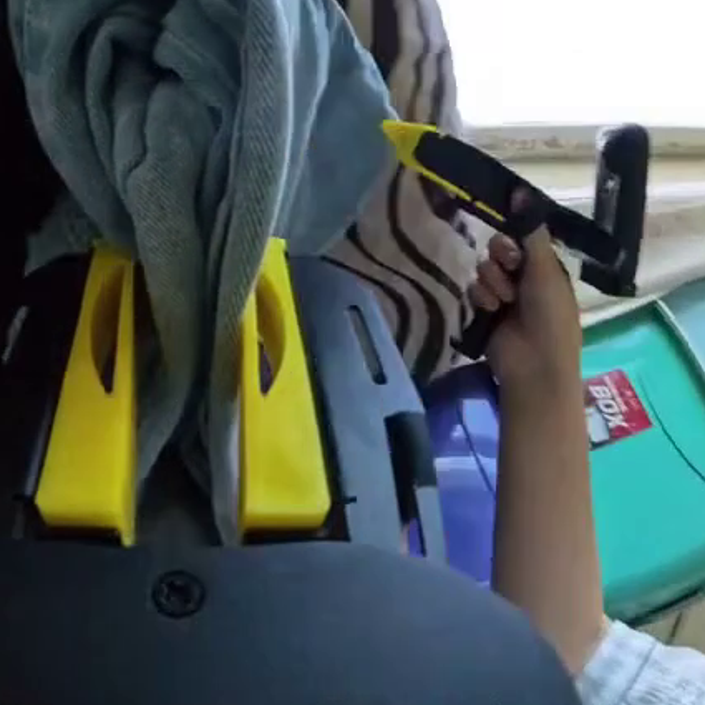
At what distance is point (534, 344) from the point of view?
1.010ft

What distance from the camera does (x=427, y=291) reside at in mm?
474

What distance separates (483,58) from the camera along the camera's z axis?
74.5 cm

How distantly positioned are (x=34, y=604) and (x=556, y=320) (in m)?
0.309

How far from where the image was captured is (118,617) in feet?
0.156

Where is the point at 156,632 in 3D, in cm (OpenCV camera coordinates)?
(-2.0, 3.5, 4.8)

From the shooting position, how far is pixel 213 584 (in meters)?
0.054

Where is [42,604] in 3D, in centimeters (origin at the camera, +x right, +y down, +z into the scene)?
(-3.4, 3.4, 4.5)

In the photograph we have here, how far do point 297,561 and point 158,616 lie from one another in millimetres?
19

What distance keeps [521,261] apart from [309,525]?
0.264 m

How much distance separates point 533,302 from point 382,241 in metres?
0.163

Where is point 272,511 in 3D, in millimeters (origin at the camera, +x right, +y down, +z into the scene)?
(-11, 24, 69)

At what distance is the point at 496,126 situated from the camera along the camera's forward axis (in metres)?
0.849

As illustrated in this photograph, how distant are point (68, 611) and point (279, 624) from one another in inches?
0.99

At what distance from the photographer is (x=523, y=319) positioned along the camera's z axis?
1.012 feet

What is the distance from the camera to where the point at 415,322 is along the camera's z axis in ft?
1.616

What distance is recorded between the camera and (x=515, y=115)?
84.5cm
